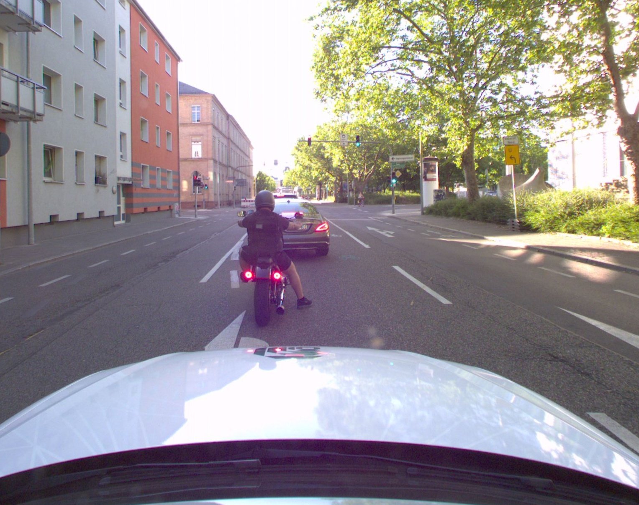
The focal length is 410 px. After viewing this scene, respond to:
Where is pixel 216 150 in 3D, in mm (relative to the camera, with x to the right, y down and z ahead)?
(-13236, -12690, 49233)

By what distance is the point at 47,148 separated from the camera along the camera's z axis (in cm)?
1401

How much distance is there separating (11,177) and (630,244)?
17.5 metres

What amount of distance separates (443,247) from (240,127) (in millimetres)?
62308

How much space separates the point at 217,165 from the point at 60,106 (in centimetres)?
3633

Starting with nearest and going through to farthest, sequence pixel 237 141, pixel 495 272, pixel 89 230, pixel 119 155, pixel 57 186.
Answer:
pixel 495 272 < pixel 57 186 < pixel 89 230 < pixel 119 155 < pixel 237 141

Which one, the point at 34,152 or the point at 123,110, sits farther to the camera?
the point at 123,110

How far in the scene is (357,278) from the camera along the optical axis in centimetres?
762

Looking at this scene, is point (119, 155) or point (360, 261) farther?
point (119, 155)

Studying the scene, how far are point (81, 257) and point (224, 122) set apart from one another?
4894 cm

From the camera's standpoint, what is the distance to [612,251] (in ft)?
34.5

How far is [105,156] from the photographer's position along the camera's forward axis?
17.7m

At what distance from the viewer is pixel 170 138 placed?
28093 mm

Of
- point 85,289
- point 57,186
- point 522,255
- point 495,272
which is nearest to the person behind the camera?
point 85,289

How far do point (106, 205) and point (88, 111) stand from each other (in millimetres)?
4287

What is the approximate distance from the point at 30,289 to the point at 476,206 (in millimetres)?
17819

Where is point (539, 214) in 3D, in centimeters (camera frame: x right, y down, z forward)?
(738, -138, 1458)

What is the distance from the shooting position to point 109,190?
18.2 metres

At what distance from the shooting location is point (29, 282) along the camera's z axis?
7588 mm

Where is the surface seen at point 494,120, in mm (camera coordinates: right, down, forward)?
(8846, -6722, 20997)

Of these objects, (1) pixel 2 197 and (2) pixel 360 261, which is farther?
(1) pixel 2 197

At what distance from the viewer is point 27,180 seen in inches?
480

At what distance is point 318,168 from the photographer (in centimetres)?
7188
